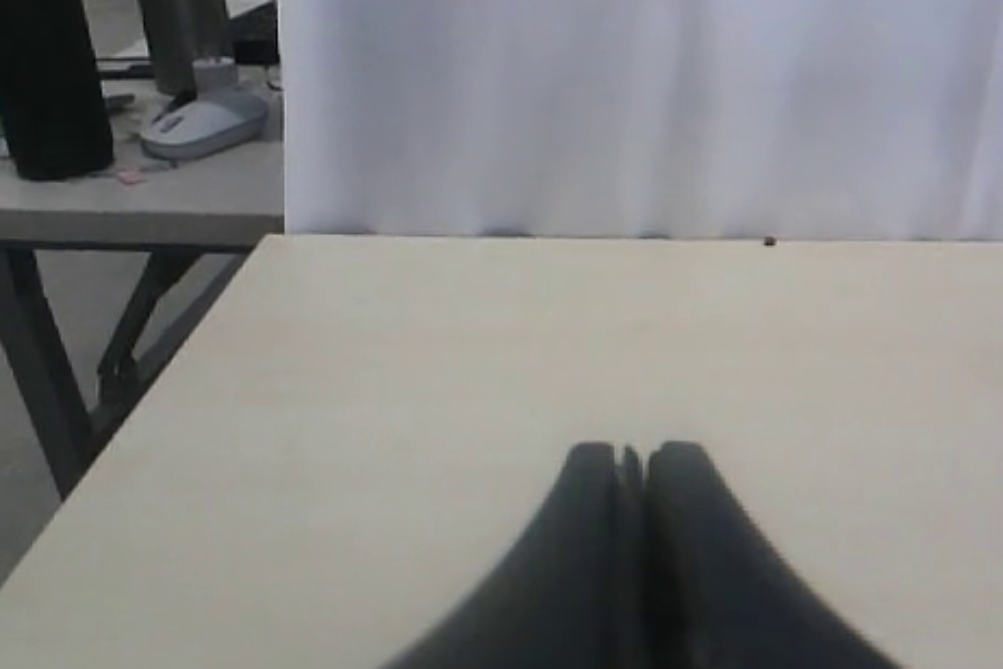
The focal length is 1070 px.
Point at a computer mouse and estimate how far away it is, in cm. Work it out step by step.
Position in the image: (218, 120)
Edge pixels: (142, 146), (267, 104)
Apparent size = √((267 - 142)² + (146 - 104)²) = 132 px
Physical size ≈ 10.8 cm
Distance = focal length · physical size / apparent size = 1070 · 10.8 / 132 = 87.5 cm
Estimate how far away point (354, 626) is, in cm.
38.9
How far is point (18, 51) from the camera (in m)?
0.73
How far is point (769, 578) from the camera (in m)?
0.09
